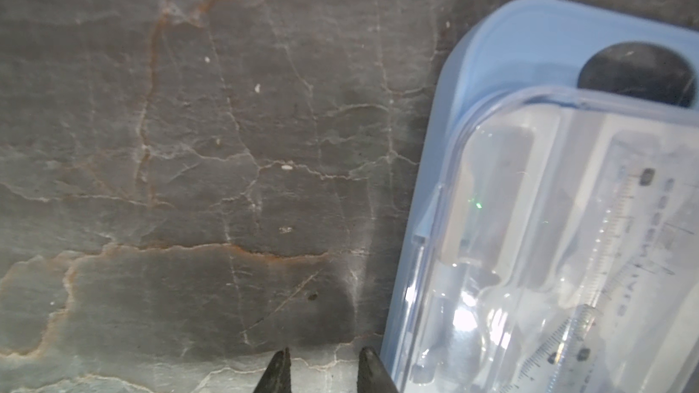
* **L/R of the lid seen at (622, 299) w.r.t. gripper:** right
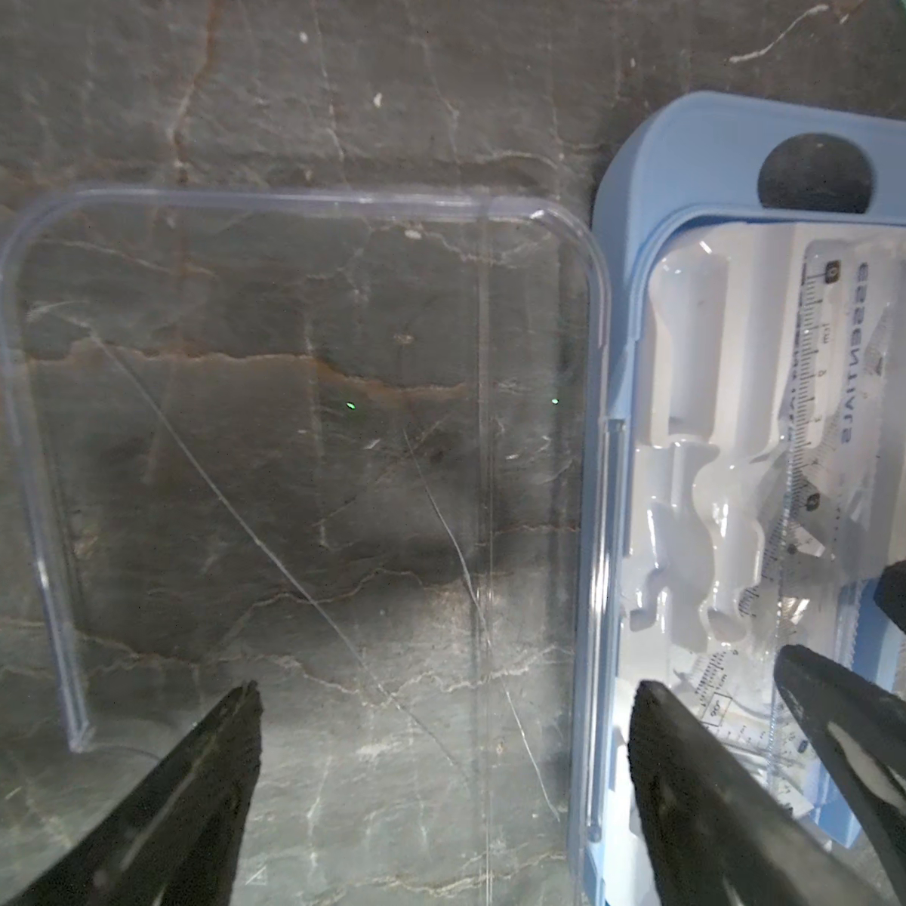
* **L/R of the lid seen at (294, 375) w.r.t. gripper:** left
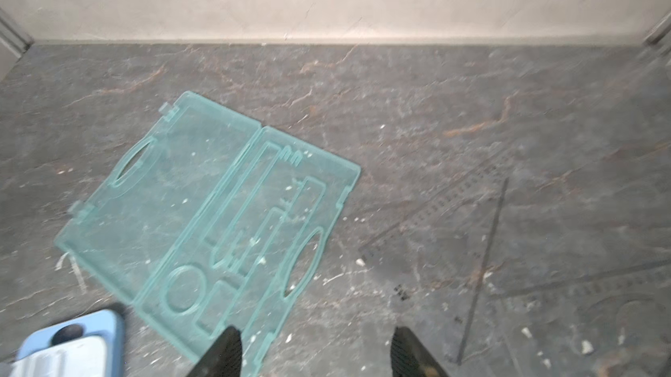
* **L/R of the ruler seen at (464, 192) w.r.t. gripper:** right
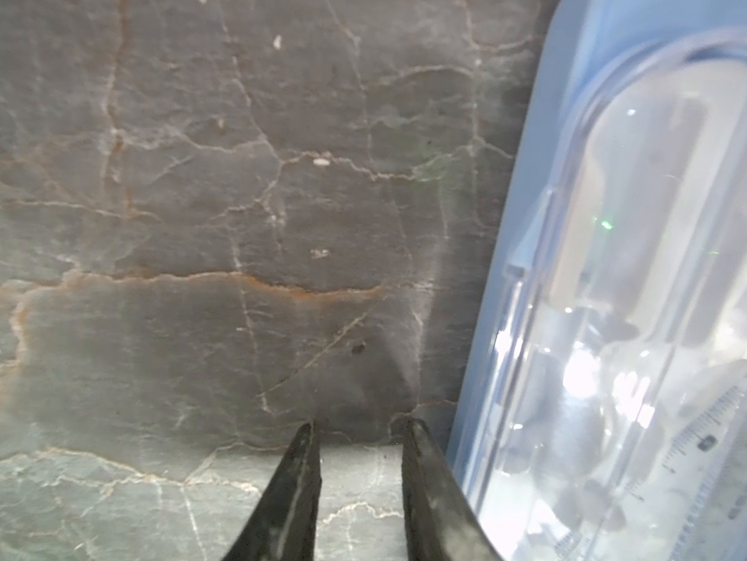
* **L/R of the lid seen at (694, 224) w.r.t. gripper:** right
